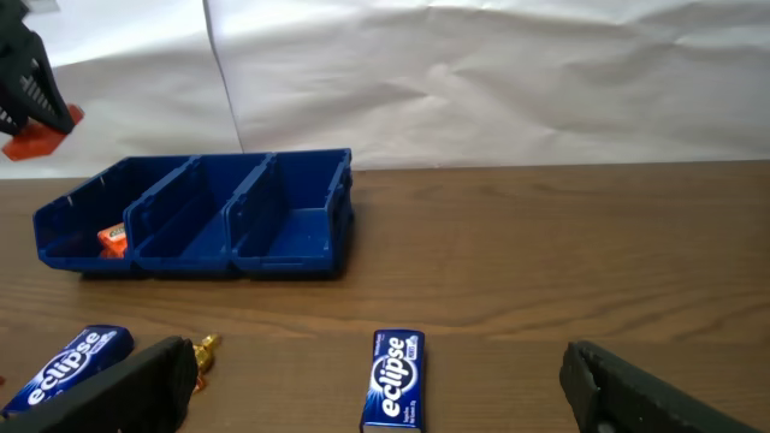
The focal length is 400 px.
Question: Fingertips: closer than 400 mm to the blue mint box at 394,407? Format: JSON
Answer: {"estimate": true}

